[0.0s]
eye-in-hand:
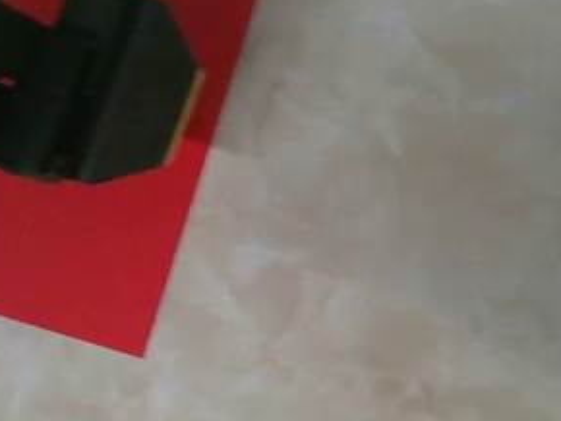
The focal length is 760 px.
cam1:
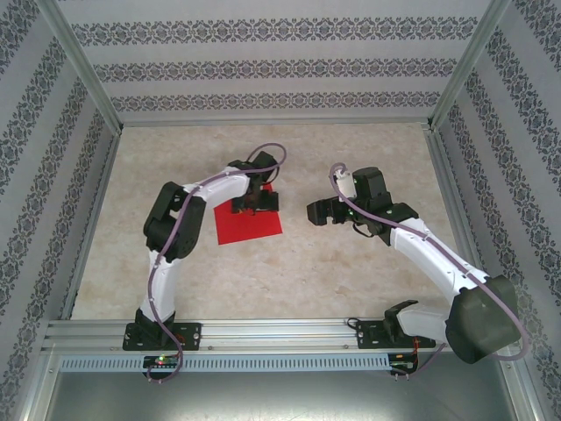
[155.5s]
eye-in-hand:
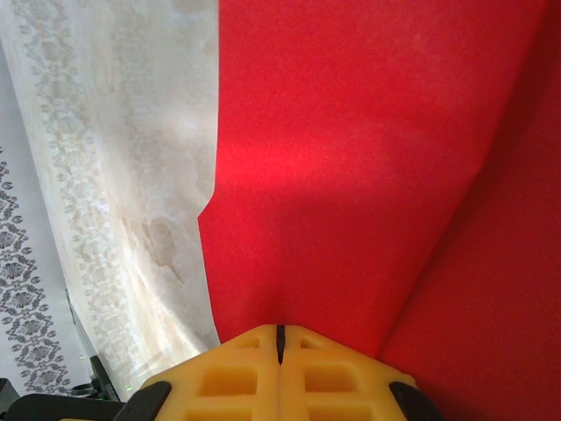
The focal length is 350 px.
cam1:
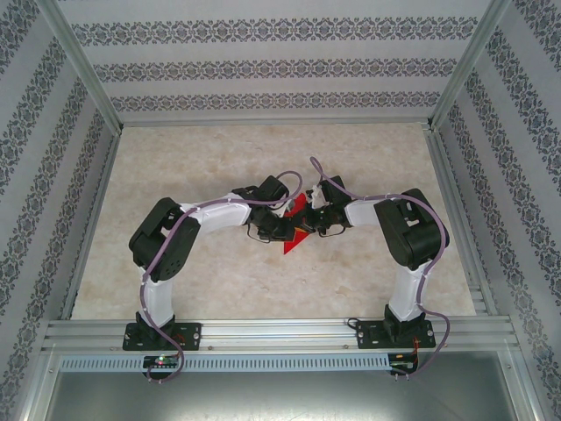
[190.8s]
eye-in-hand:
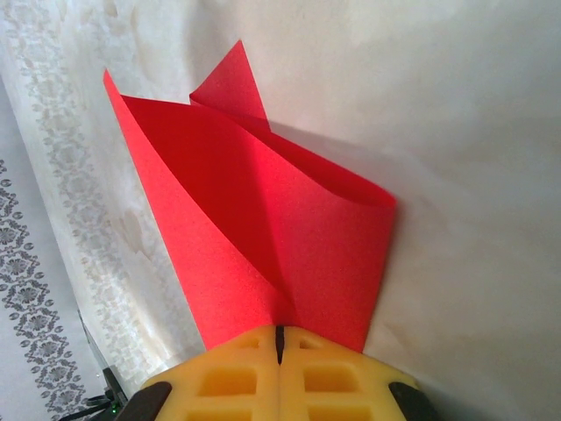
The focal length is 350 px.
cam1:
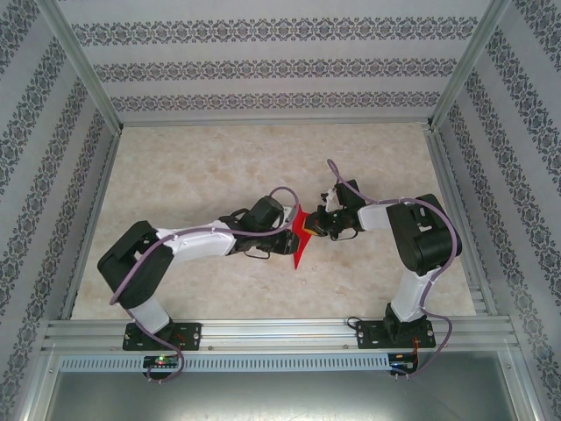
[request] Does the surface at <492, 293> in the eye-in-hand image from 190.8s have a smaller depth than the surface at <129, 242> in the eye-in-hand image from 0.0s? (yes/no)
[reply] yes
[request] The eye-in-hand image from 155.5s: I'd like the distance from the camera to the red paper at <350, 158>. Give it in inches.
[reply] 2.6 inches
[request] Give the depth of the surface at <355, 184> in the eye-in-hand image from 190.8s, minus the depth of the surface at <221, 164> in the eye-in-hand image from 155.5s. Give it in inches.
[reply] -1.4 inches
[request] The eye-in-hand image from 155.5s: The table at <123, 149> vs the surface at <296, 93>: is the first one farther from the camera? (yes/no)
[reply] yes
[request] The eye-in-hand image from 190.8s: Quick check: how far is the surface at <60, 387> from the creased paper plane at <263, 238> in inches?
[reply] 32.5 inches
